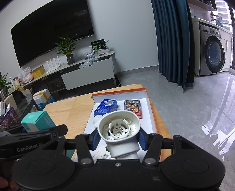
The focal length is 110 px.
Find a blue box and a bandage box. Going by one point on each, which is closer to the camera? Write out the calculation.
Blue box: pixel (106, 108), depth ≈ 37.9 cm
Bandage box: pixel (38, 121), depth ≈ 12.5 cm
Comparison: 12.5 < 37.9
Closer: bandage box
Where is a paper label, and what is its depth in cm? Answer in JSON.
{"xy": [101, 154], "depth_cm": 24.0}
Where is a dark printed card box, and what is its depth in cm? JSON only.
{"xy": [133, 106], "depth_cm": 38.0}
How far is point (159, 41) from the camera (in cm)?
126.3
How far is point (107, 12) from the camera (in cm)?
112.3
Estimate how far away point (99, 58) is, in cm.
118.3
